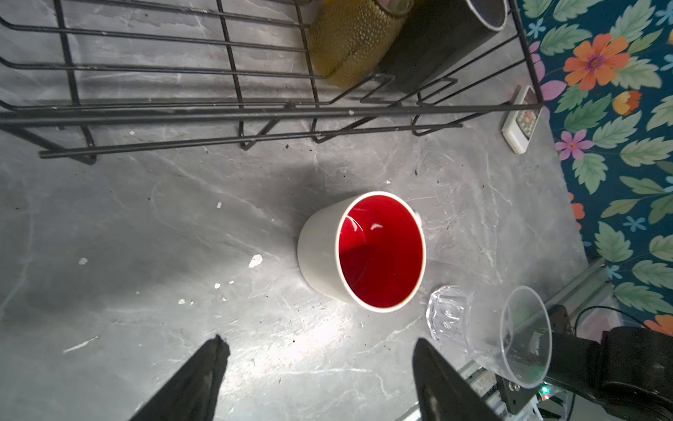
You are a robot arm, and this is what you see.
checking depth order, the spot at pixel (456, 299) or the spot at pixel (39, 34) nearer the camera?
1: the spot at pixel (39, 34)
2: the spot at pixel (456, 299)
1: the spot at pixel (39, 34)
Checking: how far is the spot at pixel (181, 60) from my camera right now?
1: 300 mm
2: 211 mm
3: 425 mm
2: 211 mm
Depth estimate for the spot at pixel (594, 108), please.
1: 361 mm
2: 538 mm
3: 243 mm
2: 538 mm
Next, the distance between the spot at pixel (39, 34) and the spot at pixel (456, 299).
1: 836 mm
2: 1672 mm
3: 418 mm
3: 418 mm
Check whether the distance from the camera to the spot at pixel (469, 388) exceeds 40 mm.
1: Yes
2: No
1: Yes
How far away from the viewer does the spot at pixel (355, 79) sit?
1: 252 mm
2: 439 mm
1: 252 mm
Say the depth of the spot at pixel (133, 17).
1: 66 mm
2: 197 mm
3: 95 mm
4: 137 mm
2: 197 mm
